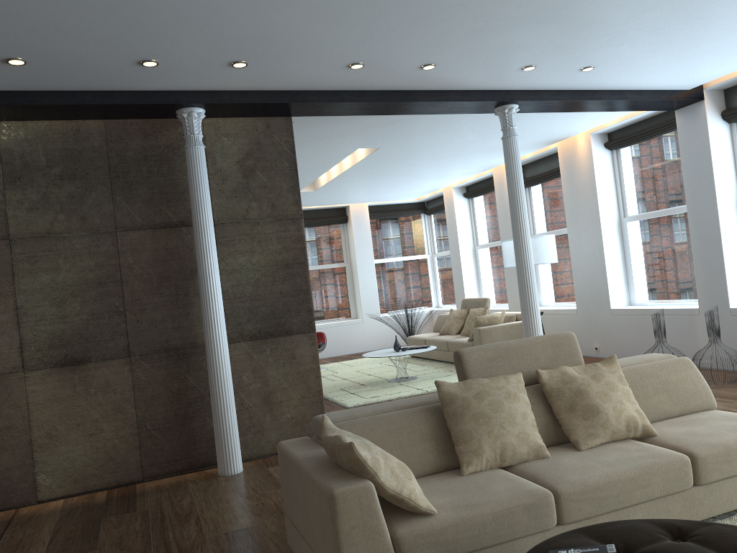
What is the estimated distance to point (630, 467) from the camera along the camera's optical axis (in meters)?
2.96

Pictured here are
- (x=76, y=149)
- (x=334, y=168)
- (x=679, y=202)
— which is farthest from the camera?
(x=334, y=168)

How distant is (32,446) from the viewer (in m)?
4.80

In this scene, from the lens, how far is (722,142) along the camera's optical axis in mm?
6804

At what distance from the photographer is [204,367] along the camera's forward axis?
5261 millimetres

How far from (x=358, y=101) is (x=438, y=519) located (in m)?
3.74

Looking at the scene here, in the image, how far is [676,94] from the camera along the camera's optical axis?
6.62 meters

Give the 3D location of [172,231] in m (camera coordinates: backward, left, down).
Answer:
(-5.23, 1.61, -0.37)

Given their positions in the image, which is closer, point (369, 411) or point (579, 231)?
point (369, 411)

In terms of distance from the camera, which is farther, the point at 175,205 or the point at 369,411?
the point at 175,205

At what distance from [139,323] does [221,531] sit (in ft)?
6.52

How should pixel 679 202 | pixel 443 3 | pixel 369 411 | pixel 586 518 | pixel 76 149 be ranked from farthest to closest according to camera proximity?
pixel 679 202, pixel 76 149, pixel 443 3, pixel 369 411, pixel 586 518

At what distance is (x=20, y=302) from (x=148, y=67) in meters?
2.03

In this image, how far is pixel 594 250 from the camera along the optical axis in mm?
8572

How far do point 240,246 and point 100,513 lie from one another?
2.27m

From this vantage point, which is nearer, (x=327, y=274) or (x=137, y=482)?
(x=137, y=482)

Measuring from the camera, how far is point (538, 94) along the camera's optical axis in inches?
237

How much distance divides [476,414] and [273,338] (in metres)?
2.67

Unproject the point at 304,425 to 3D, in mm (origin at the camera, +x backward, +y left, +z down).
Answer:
(-5524, 551, 1286)

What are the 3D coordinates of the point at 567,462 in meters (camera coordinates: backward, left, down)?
(-3.08, -0.96, 0.90)

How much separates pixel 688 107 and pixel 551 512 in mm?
5741

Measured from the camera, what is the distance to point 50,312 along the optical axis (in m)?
4.89

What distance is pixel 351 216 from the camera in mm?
12977
